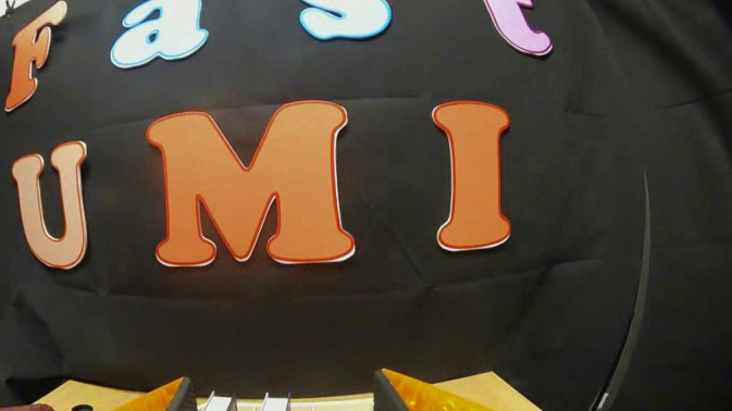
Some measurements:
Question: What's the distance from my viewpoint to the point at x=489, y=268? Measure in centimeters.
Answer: 63.9

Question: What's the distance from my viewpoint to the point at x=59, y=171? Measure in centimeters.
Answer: 49.5

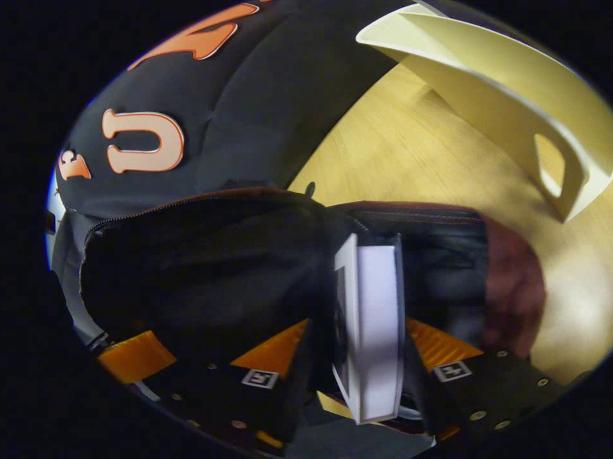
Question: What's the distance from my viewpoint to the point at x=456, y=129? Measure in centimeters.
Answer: 18.2

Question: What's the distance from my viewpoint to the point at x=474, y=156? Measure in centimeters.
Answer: 16.1

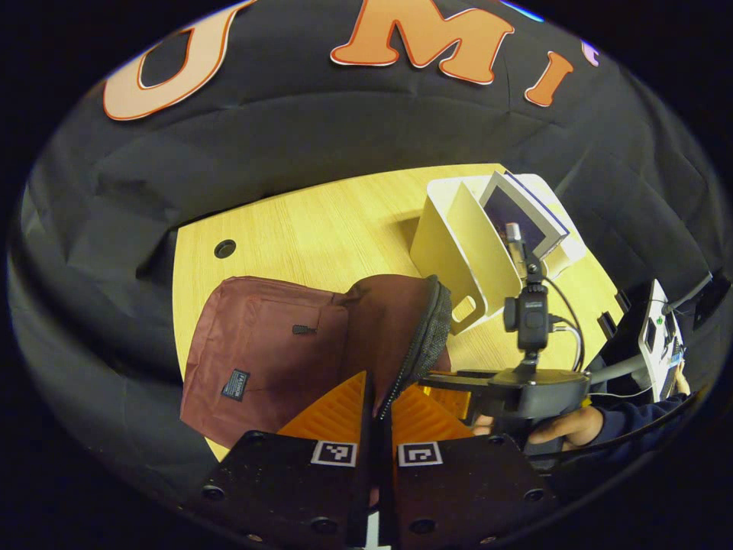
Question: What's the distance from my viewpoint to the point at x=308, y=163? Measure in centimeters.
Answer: 52.3

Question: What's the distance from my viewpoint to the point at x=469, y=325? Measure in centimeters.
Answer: 37.3

